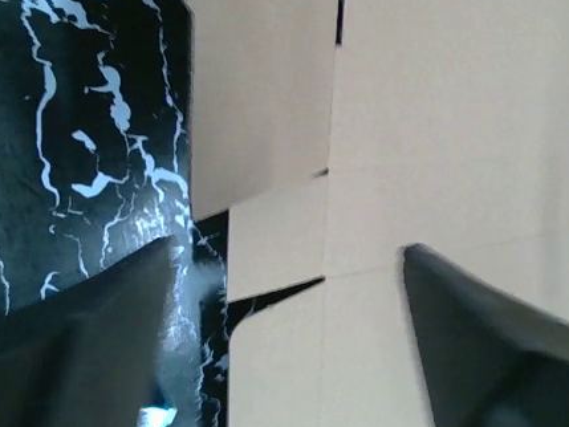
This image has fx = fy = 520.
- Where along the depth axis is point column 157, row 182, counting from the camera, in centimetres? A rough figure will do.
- 24 cm
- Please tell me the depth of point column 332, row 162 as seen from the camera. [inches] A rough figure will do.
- 11 in
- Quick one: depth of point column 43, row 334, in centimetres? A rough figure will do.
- 8 cm
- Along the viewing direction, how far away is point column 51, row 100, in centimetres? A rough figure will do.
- 22 cm
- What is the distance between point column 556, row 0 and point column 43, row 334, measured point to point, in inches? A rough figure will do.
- 15 in
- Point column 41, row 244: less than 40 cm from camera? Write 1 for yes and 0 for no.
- 1
